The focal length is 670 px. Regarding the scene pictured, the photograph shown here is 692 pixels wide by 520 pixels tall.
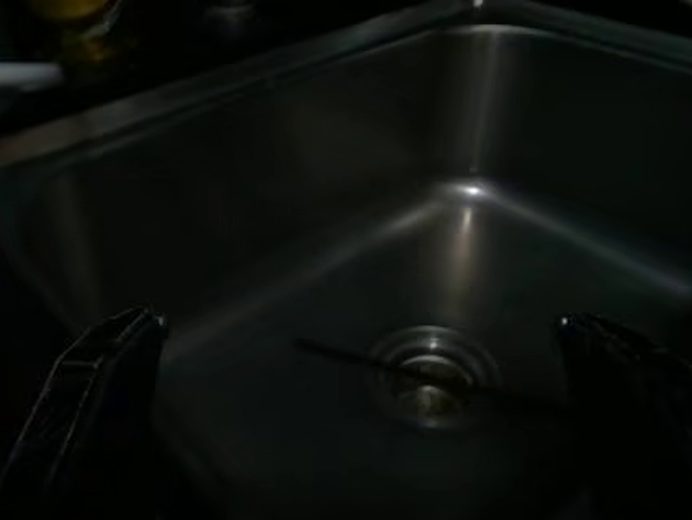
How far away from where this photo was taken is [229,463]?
1.573 ft

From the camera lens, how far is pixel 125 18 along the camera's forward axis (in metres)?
0.489

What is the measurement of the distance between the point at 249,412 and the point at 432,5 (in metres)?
0.411

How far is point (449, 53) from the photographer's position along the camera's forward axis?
631 mm

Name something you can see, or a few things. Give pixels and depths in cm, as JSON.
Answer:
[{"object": "thin utensil", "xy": [355, 357], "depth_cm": 56.5}]

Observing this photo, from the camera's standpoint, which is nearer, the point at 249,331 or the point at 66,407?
the point at 66,407

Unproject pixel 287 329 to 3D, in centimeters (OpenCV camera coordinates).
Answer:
(-5.2, 6.0, 57.9)

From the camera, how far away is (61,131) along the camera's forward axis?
432 mm

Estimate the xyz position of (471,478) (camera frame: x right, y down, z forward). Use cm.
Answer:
(9.0, 15.6, 48.0)

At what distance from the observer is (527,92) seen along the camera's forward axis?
0.641 metres

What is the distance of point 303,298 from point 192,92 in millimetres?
212

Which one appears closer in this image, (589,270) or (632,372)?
(632,372)

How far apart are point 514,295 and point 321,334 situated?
0.184 meters

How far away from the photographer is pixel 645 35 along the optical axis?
1.910 ft

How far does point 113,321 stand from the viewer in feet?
0.324

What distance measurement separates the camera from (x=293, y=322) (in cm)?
58.6

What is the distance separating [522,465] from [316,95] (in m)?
0.330

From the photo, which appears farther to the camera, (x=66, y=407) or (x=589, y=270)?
(x=589, y=270)
